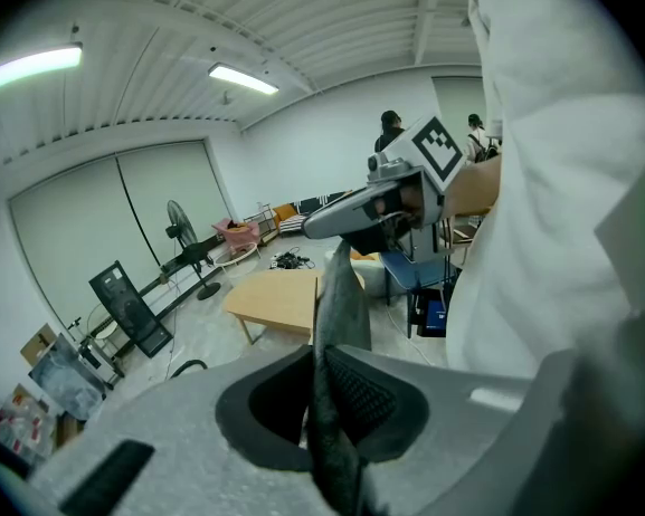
- Nearer to camera: the surface at <214, 159>, or the surface at <380, 163>?
- The surface at <380, 163>.
- the surface at <195, 201> or the surface at <285, 311> nearer to camera
- The surface at <285, 311>.
- Camera distance of the surface at <193, 187>? I need it in m.
- 2.58 m.
- Estimate depth: the surface at <347, 129>. I need it in m.
- 2.70 m.
